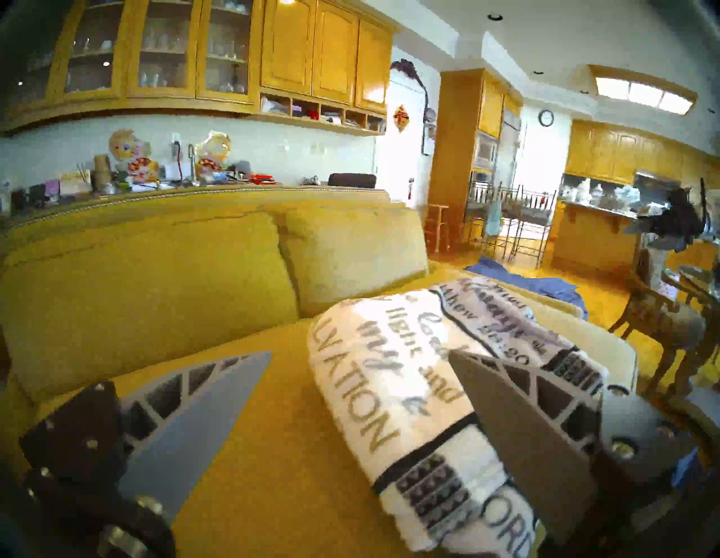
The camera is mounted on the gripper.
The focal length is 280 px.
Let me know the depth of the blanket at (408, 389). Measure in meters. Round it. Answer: 0.29 m
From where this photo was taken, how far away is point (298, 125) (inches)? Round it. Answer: 88 in
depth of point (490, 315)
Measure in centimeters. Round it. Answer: 42 cm
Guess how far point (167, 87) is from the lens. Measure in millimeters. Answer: 1365 mm
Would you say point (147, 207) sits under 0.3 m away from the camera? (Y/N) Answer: N
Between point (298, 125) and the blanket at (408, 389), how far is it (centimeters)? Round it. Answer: 248 cm
